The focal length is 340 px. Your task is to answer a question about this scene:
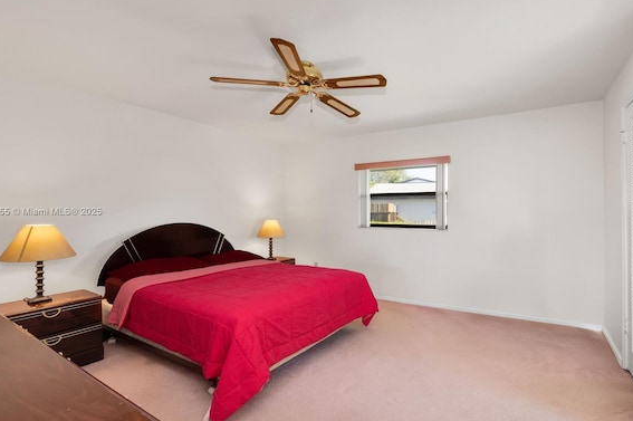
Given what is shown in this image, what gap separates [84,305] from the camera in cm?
272

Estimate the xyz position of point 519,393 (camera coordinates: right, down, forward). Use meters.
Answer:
(1.37, 1.24, 2.32)

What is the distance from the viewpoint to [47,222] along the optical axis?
9.85 ft

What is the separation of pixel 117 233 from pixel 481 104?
13.1ft

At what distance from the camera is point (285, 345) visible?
2.46 metres

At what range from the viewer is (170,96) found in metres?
3.38

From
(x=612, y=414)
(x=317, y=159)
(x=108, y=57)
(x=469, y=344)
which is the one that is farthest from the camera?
(x=317, y=159)

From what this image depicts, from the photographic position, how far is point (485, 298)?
4.11 meters

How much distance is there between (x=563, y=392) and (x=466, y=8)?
254cm

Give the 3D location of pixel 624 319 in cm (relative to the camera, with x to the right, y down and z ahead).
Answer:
(233, 83, 260)

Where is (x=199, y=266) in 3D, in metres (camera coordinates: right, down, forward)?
(-1.29, 0.61, 3.77)

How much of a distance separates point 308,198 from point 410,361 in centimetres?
315

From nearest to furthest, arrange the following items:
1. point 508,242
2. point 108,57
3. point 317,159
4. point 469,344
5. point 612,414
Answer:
point 612,414
point 108,57
point 469,344
point 508,242
point 317,159

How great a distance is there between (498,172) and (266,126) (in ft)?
9.49

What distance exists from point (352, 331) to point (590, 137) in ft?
10.3

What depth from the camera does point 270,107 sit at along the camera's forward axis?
372 centimetres

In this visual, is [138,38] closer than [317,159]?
Yes

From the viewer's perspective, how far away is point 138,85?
3.09m

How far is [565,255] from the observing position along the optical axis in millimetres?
3682

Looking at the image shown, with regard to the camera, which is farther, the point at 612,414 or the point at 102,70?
the point at 102,70

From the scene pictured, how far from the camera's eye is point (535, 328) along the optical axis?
358 cm

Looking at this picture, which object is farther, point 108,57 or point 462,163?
point 462,163

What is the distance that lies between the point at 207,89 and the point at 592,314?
14.7 feet
